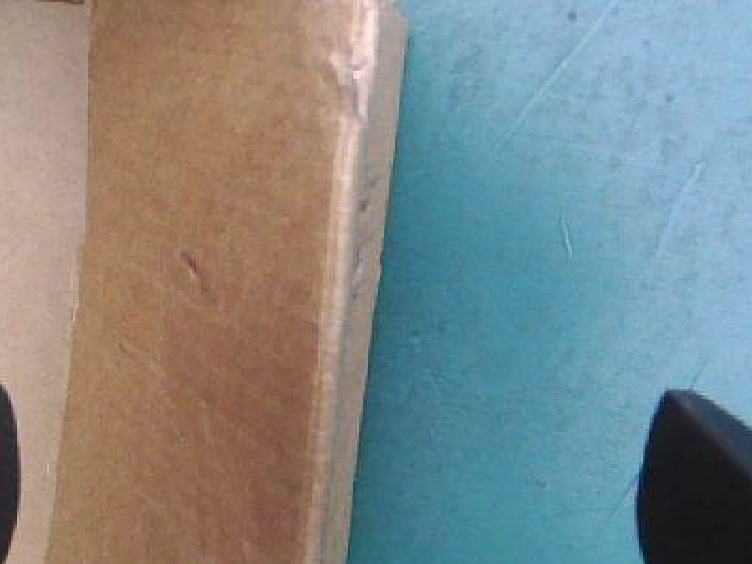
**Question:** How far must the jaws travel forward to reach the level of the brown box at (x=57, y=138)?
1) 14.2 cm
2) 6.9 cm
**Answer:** 1) 14.2 cm

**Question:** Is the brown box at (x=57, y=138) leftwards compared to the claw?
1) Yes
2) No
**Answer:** 1) Yes

